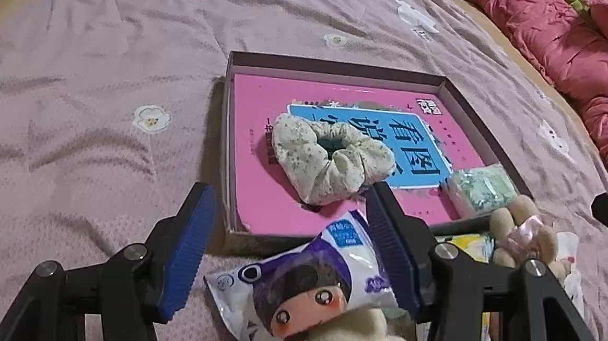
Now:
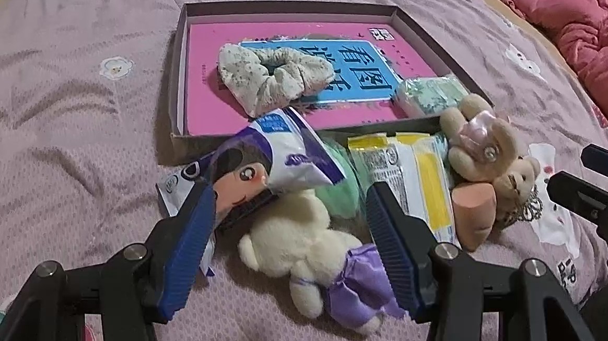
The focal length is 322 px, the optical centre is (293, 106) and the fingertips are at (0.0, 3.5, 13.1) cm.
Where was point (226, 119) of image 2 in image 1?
[281, 205]
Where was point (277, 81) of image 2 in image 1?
[339, 171]
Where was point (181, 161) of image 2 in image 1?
[233, 252]
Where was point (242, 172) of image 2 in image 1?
[318, 295]
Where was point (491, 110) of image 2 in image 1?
[536, 209]
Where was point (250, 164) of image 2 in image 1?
[326, 286]
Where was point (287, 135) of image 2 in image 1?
[359, 248]
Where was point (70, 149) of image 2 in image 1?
[100, 220]
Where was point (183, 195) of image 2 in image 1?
[239, 297]
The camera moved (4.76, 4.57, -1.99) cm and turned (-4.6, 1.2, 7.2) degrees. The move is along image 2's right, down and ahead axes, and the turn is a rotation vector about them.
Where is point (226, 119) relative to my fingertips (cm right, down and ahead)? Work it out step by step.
In image 1: (281, 205)
Lens distortion: small
Without the rotation = (281, 205) rotated by (4.6, -1.2, -7.2) degrees = (285, 179)
Disparity in y = 179 - 119 = 60 px
Pixels from centre = 179 - 106 = 73 px
Depth = (focal length · move down - pixels from centre · move ahead) / disparity = (322 · 4.57 - 73 · (-1.99)) / 60 = (1471.54 - (-145.27)) / 60 = 1616.81 / 60 = 26.9 cm
Right of the camera = (x - centre x) · depth / focal length = (226 - 293) · 26.9 / 322 = -5.6 cm
Down from the camera = (y - centre y) · depth / focal length = (119 - 106) · 26.9 / 322 = 1.1 cm
Offset = (right, down, depth) - fingertips = (-5.6, 1.1, 26.9) - (0.0, 3.5, 13.1) = (-5.6, -2.4, 13.8) cm
Between the fingers? no
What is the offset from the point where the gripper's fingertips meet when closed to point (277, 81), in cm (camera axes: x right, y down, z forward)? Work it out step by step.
In image 1: (339, 171)
Lens distortion: small
Without the rotation = (339, 171) rotated by (4.6, -1.2, -7.2) degrees = (338, 139)
Disparity in x = 338 - 277 = 61 px
Pixels from centre = 338 - 293 = 45 px
Depth = (focal length · move right - pixels from centre · move ahead) / disparity = (322 · 4.76 - 45 · (-1.99)) / 61 = (1532.72 - (-89.55)) / 61 = 1622.27 / 61 = 26.6 cm
Right of the camera = (x - centre x) · depth / focal length = (277 - 293) · 26.6 / 322 = -1.3 cm
Down from the camera = (y - centre y) · depth / focal length = (81 - 106) · 26.6 / 322 = -2.1 cm
Offset = (right, down, depth) - fingertips = (-1.3, -2.1, 26.6) - (0.0, 3.5, 13.1) = (-1.3, -5.6, 13.5) cm
Between the fingers? no
